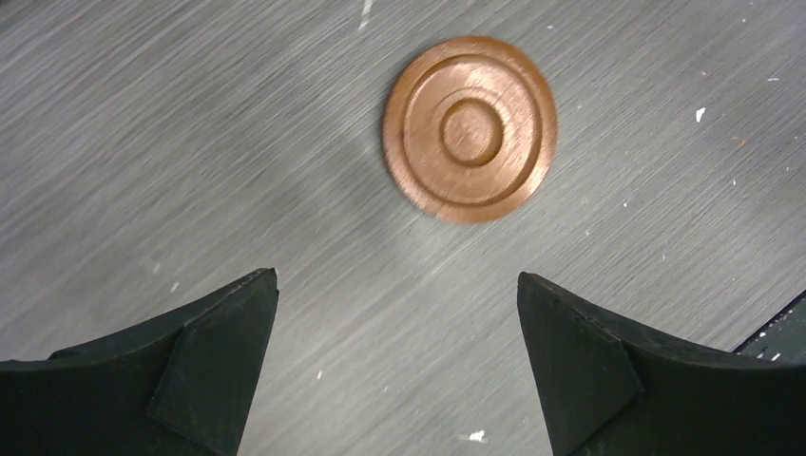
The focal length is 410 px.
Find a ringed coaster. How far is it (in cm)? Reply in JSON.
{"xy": [471, 116], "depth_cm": 24.6}
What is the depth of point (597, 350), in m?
0.089
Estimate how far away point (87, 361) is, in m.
0.066
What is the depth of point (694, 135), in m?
0.290
